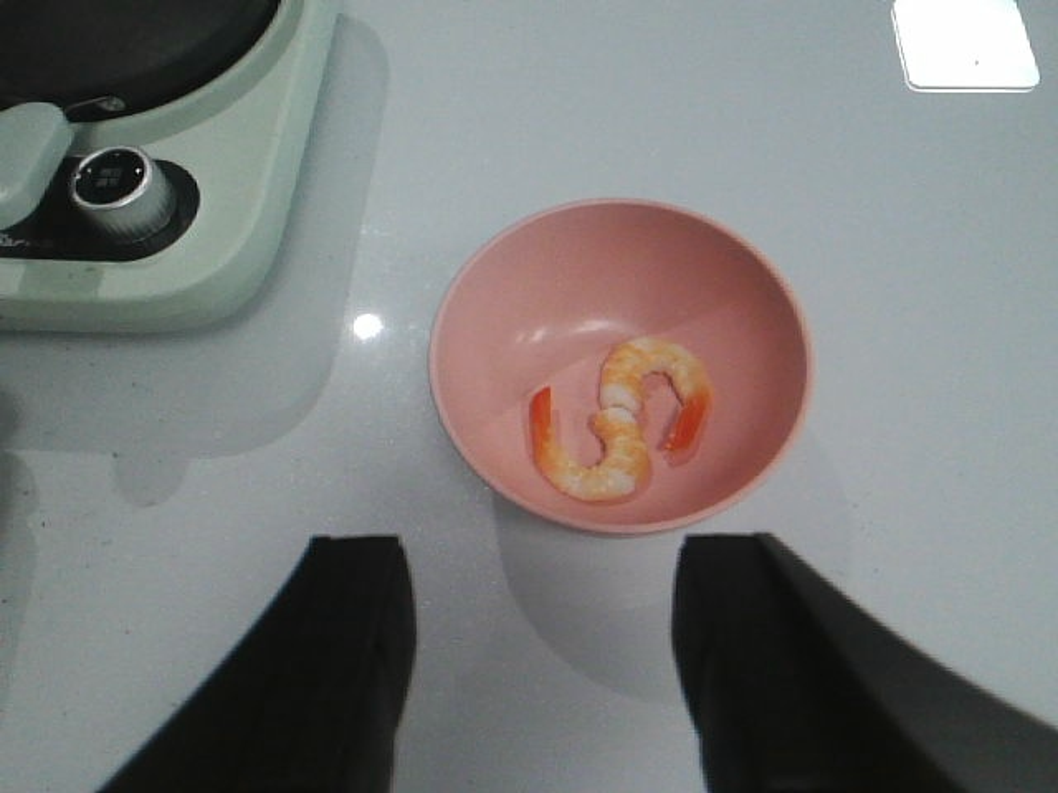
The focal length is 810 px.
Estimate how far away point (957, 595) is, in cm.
29.3
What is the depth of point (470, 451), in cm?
26.4
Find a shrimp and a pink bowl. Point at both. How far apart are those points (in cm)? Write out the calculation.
Shrimp: at (622, 470), depth ≈ 29.7 cm
Pink bowl: at (586, 276), depth ≈ 32.5 cm
Offset across the image ≈ 7.6 cm
Depth offset = 32.5 − 29.7 = 2.8 cm
Distance = √(offset across the image² + depth offset²) = √(7.6² + 2.8²) = 8.1 cm
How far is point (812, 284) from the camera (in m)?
0.360
